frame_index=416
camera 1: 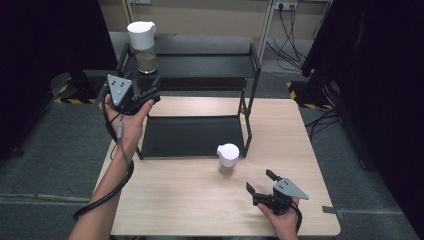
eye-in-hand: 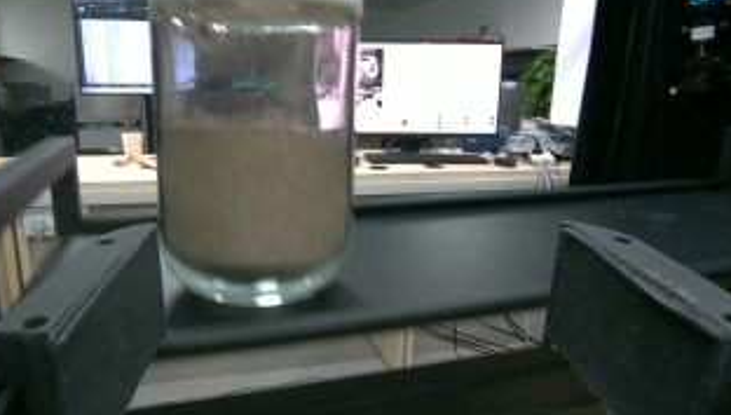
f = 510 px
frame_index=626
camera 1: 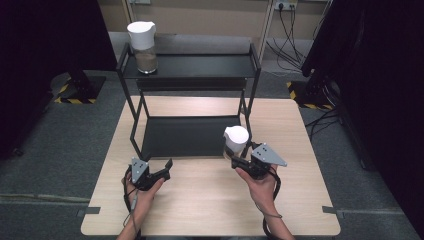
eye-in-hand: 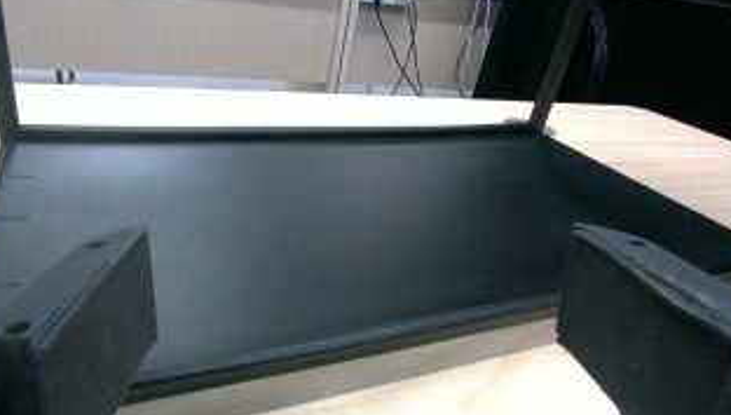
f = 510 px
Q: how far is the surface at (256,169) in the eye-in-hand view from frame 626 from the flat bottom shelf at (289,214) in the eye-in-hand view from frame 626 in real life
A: 0.03 m.
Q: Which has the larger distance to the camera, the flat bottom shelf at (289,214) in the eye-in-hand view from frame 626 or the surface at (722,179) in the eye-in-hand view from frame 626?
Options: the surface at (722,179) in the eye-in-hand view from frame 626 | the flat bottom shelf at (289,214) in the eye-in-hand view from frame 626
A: the surface at (722,179) in the eye-in-hand view from frame 626
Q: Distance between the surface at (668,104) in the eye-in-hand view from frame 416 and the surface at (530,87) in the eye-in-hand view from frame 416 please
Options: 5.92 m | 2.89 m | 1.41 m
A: 2.89 m
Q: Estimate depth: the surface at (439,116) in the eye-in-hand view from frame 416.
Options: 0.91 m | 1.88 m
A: 1.88 m
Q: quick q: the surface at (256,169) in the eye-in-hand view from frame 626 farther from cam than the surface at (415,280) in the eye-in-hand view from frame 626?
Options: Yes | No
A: Yes
